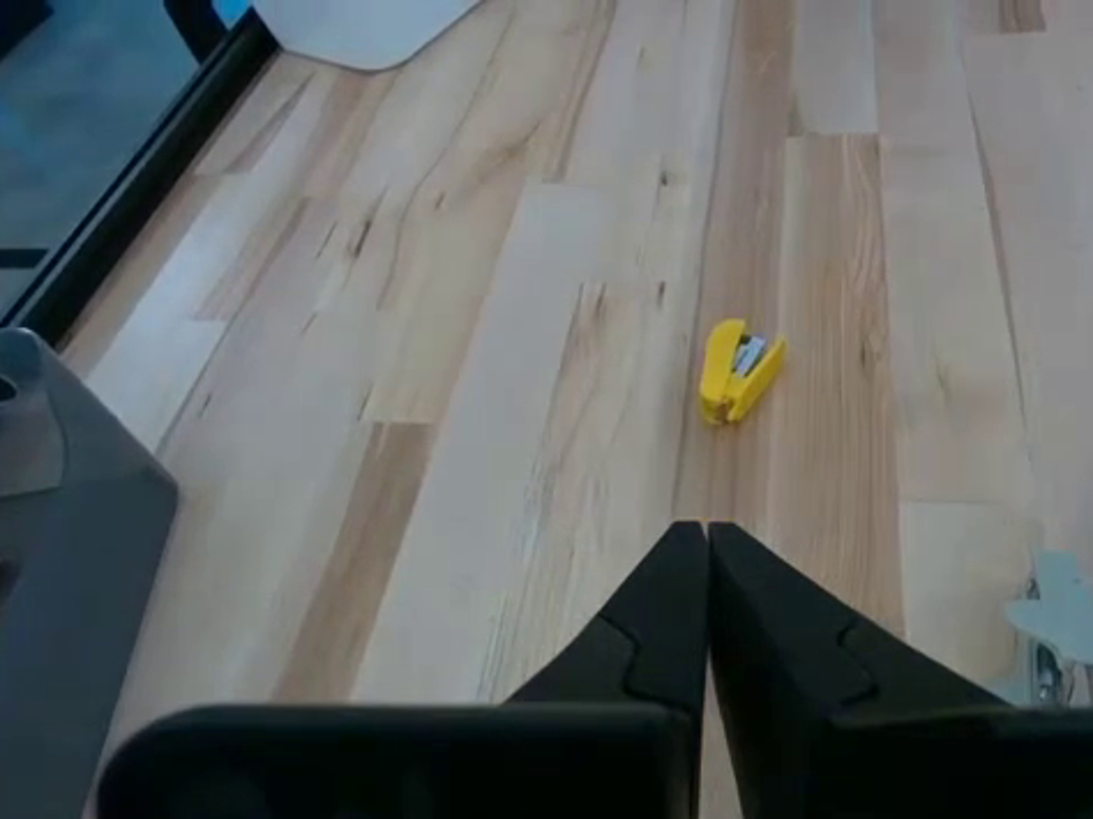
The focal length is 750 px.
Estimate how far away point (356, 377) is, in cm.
32.8
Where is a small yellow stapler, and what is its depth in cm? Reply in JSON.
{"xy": [743, 358], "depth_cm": 28.2}
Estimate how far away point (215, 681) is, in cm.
25.7
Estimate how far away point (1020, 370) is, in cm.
27.5
